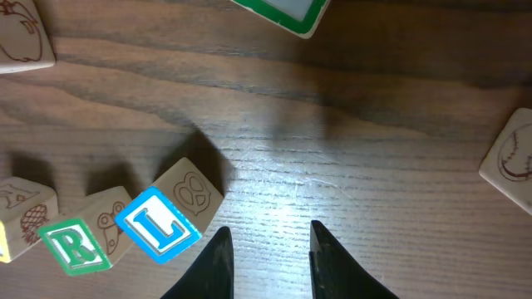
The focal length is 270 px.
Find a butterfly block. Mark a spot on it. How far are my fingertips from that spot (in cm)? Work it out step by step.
Where the fingertips would meet: pixel (262, 247), depth ~ 9.5 cm
Butterfly block: pixel (165, 220), depth ~ 11.2 cm
Forward = object depth - fingertip depth = 11.2 - 9.5 = 1.7 cm
Right of the fingertips ~ -4.1 cm
Down from the fingertips ~ -0.5 cm
Straight-line distance = sqrt(forward**2 + right**2 + down**2) = sqrt(1.7**2 + (-4.1)**2 + (-0.5)**2) = 4.5 cm
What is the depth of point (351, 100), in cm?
11.1
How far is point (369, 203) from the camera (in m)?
0.126
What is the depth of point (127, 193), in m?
0.149
